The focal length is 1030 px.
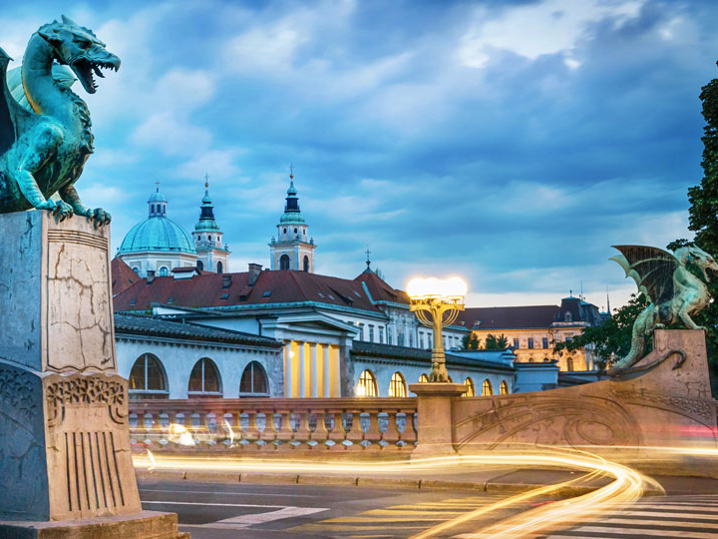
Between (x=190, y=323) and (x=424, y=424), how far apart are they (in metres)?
41.6

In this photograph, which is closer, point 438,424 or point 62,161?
point 62,161

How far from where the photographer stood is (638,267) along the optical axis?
18.1 metres

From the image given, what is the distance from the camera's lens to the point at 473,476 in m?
15.2

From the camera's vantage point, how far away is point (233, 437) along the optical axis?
18447 millimetres

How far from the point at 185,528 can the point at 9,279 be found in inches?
131

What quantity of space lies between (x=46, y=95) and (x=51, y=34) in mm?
461

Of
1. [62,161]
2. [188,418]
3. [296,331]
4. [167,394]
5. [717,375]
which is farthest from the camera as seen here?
[296,331]

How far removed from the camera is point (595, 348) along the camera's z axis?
53.1m

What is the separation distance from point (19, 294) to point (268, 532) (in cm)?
351

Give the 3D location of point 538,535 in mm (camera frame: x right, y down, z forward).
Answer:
(1608, 2377, 9267)

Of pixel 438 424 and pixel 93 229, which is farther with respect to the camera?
pixel 438 424

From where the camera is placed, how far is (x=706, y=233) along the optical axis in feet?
102

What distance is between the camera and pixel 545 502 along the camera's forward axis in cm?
1251

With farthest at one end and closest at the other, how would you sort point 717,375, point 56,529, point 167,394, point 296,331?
point 296,331 → point 167,394 → point 717,375 → point 56,529

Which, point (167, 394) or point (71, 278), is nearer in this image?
point (71, 278)

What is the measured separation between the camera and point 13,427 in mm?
6750

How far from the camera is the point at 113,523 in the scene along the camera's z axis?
6.61 m

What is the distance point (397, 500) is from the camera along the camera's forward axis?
13.1 meters

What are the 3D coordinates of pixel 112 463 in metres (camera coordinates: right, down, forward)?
(-1.70, 1.34, 7.05)

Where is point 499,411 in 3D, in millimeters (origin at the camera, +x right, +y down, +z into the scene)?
(2273, 2309, 16811)

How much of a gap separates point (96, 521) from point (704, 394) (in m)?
12.1

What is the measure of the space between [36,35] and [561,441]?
1127 cm
